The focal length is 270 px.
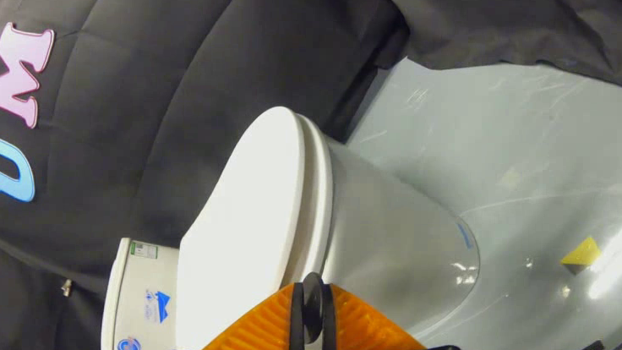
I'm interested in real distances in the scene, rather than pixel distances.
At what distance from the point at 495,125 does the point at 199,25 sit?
77.9 centimetres

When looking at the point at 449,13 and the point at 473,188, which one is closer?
the point at 473,188

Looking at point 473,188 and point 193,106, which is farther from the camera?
point 193,106

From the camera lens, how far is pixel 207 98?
761mm

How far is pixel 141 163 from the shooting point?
2.622 ft

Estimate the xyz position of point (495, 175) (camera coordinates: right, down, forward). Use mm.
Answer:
(275, 3, 338)

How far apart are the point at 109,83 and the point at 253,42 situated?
47.0 centimetres

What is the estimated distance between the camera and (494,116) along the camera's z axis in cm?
37.3

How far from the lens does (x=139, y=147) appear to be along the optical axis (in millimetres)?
764

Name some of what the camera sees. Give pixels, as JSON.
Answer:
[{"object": "glossy floor", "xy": [611, 248]}]

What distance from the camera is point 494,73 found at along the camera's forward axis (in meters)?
0.391

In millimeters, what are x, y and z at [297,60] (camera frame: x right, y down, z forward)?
(-45, -413, 789)

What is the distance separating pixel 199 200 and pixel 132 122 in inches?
16.69

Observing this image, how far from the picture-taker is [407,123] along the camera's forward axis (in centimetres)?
55.9

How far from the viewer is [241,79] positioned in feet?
2.509

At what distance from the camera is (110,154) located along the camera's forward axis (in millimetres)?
732

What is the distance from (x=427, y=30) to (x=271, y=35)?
45.0 cm

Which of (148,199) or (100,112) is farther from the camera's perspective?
(148,199)
